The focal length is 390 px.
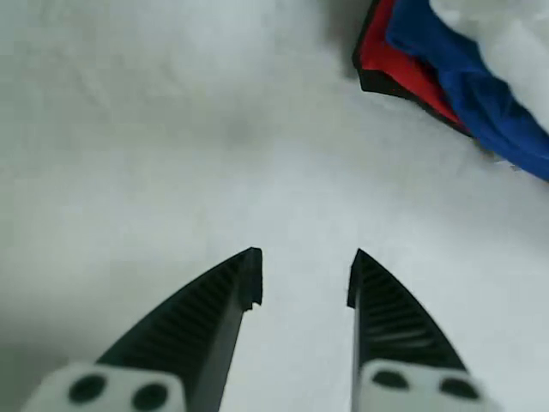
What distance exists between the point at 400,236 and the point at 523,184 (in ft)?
0.217

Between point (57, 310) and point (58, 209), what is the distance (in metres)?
0.048

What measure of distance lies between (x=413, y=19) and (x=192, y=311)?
0.372 ft

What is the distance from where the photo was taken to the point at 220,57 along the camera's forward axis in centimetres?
17.3

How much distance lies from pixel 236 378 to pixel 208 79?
0.476 feet

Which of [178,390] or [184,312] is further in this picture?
[184,312]

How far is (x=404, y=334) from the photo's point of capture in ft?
0.297

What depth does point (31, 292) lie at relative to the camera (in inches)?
7.13

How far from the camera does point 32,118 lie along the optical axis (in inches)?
6.75

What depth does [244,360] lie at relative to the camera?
0.194 m

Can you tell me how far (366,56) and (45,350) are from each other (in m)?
0.196

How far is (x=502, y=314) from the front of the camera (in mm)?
201

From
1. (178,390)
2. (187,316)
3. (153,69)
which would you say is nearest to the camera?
(178,390)

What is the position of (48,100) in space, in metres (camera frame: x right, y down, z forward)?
(-0.104, -0.046, 0.171)

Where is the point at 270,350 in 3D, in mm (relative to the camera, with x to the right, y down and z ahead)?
(-7, 72, 195)

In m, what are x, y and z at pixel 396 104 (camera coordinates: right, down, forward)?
(0.053, -0.048, 0.181)

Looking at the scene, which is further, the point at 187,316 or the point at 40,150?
the point at 40,150

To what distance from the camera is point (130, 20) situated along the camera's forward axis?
0.168 m

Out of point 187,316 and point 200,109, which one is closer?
point 187,316

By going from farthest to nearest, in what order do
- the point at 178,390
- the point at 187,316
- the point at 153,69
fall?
1. the point at 153,69
2. the point at 187,316
3. the point at 178,390

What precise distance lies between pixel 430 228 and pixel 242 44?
0.125 meters

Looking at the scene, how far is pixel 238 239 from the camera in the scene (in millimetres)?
186

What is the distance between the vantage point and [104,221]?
0.590ft
